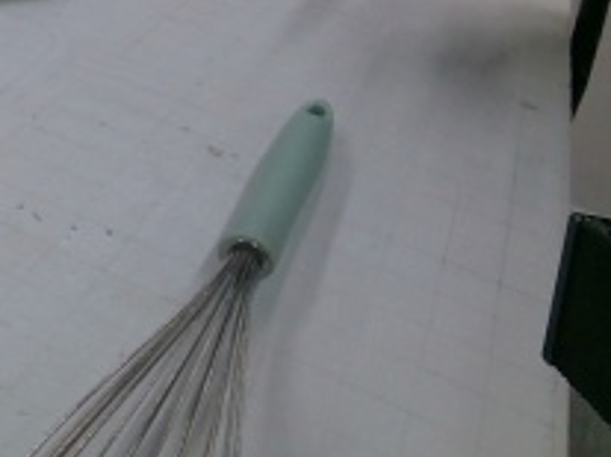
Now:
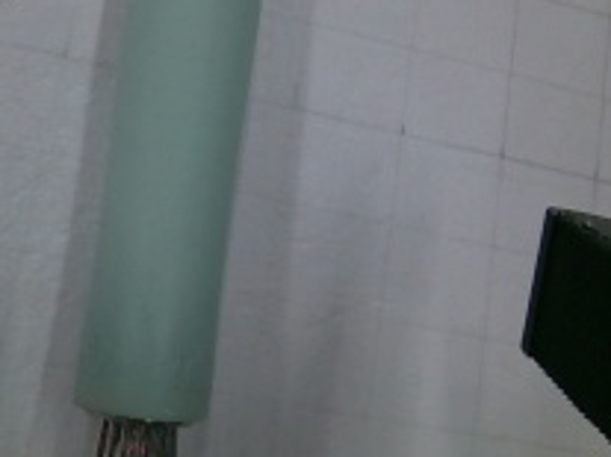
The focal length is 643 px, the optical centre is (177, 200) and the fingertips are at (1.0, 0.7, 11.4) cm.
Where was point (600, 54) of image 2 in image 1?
[501, 244]
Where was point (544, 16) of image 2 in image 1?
[468, 224]
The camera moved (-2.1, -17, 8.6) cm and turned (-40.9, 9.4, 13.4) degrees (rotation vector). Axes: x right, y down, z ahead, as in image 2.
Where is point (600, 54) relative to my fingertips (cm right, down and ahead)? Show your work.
In image 1: (501, 244)
Lens distortion: small
With the camera's turn undone = (501, 244) rotated by (40.9, -9.4, -13.4) degrees = (385, -355)
Parallax in y = -355 - 54 = -409 px
Pixels from centre = -355 - 200 = -555 px
Depth = (focal length * move down - pixels from centre * move ahead) / parallax = (643 * (-17) - (-555) * 8.6) / (-409) = (-10931 - (-4773)) / (-409) = -6158 / (-409) = 15.1 cm
Right of the camera ~ 10.1 cm
Down from the camera ~ -3.5 cm
From the fingertips = (right, down, depth) - fingertips = (10.1, -3.5, 15.1) - (1.0, 0.7, 11.4) = (9.1, -4.2, 3.7) cm
Between the fingers? no
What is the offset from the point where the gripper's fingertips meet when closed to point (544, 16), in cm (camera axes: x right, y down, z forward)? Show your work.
In image 1: (468, 224)
Lens distortion: small
With the camera's turn undone = (468, 224) rotated by (40.9, -9.4, -13.4) degrees = (348, -379)
Parallax in y = -379 - 16 = -395 px
Pixels from centre = -379 - 200 = -579 px
Depth = (focal length * move down - pixels from centre * move ahead) / parallax = (643 * (-17) - (-579) * 8.6) / (-395) = (-10931 - (-4979.4)) / (-395) = -5951.6 / (-395) = 15.1 cm
Right of the camera = (x - centre x) * depth / focal length = (544 - 177) * 15.1 / 643 = 8.6 cm
Down from the camera = (y - centre y) * depth / focal length = (16 - 200) * 15.1 / 643 = -4.3 cm
From the fingertips = (right, down, depth) - fingertips = (8.6, -4.3, 15.1) - (1.0, 0.7, 11.4) = (7.6, -5.0, 3.7) cm
Between the fingers? no
